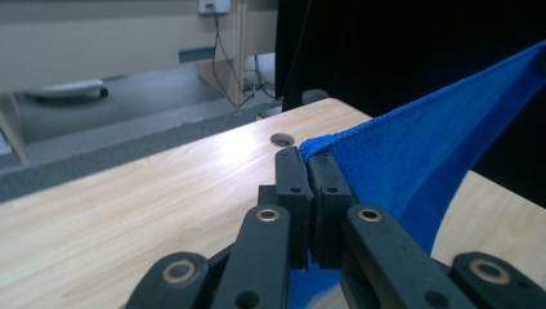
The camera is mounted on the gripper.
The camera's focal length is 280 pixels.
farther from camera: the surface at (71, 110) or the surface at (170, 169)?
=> surface at (71, 110)
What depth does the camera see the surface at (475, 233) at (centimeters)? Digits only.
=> 41.3
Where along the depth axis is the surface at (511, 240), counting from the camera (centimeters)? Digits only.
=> 41.0
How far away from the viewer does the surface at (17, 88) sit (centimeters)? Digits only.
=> 113.2
